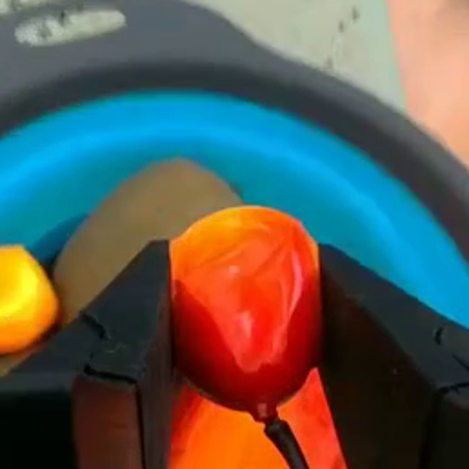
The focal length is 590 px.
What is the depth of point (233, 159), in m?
0.198
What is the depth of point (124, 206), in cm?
18.0
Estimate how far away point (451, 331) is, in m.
0.071
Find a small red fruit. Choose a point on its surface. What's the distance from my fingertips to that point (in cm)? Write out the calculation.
Where the fingertips would meet: pixel (244, 264), depth ≈ 11.0 cm
Small red fruit: pixel (244, 255), depth ≈ 9.1 cm
Ahead = object depth - fingertip depth = 9.1 - 11.0 = -1.9 cm
Right of the fingertips ≈ -0.2 cm
Down from the fingertips ≈ -0.5 cm
Straight-line distance = sqrt(ahead^2 + right^2 + down^2) = sqrt((-1.9)^2 + (-0.2)^2 + (-0.5)^2) = 2.0 cm
